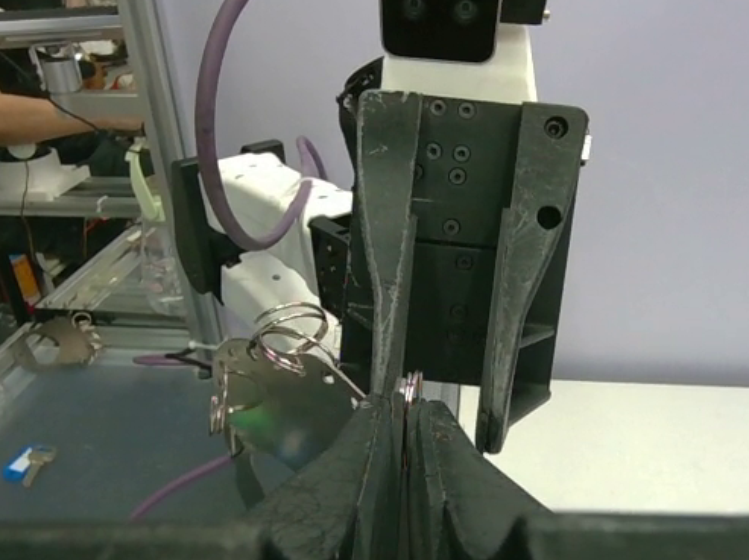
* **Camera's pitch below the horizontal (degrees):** 28
